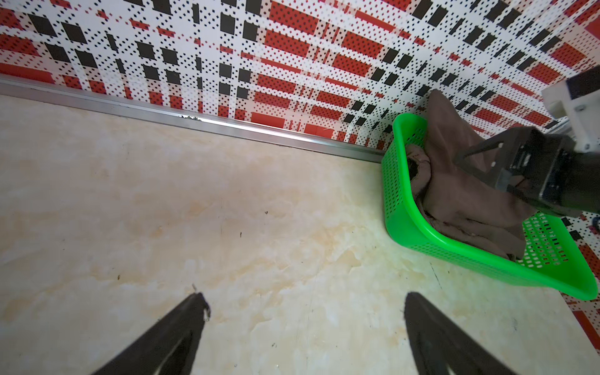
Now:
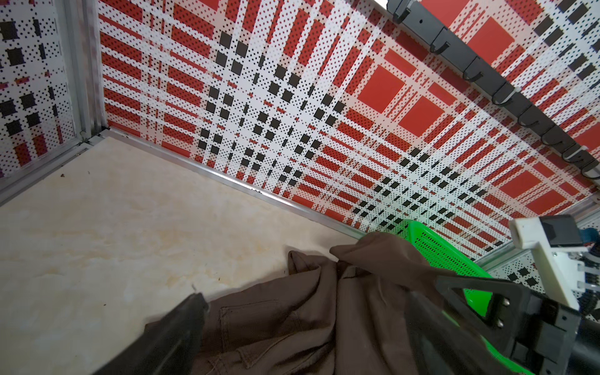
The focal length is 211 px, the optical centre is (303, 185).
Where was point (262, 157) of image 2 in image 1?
[172, 55]
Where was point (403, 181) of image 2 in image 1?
[419, 51]
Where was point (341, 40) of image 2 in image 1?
out of view
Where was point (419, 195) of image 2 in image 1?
[444, 72]
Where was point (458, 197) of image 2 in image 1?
[508, 61]
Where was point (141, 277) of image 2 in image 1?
out of view
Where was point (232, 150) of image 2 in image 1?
[117, 53]
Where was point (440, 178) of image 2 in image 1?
[483, 30]
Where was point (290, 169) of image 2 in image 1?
[228, 69]
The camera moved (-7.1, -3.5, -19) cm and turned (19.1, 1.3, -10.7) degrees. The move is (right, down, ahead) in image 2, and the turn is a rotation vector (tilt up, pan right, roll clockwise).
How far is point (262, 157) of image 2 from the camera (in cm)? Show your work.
Match in image 1: (172, 55)
Lens distortion: small, but non-square pixels can throw off triangulation
Depth: about 55.7 cm
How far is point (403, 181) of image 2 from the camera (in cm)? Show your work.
Match in image 1: (419, 51)
Lens distortion: small, but non-square pixels can throw off triangulation
Depth: about 59.6 cm
